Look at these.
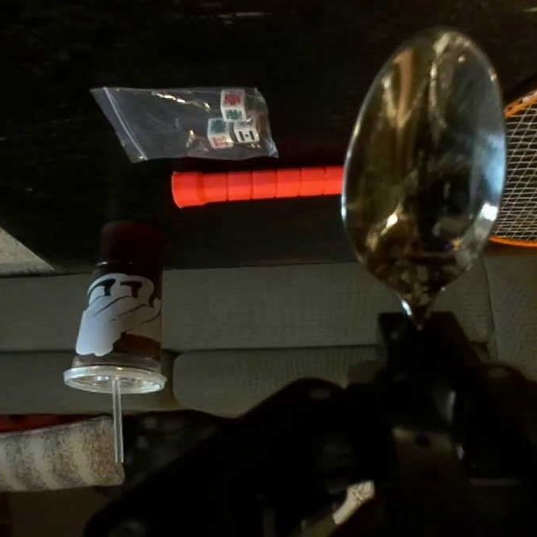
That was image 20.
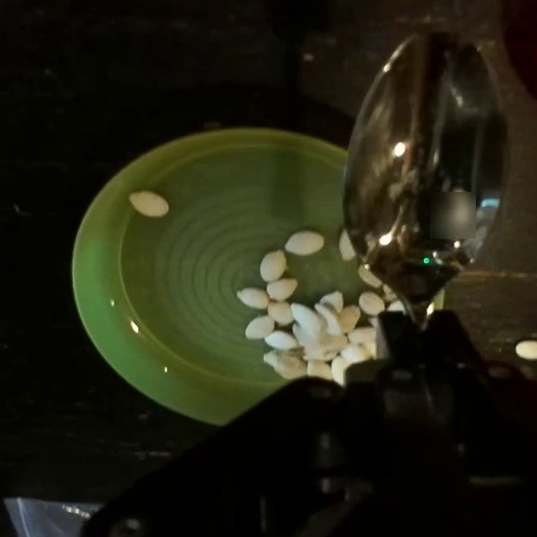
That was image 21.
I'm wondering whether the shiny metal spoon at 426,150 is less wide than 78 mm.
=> yes
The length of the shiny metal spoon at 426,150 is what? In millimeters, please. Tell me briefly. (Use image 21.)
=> I make the shiny metal spoon at 426,150 about 72 mm.
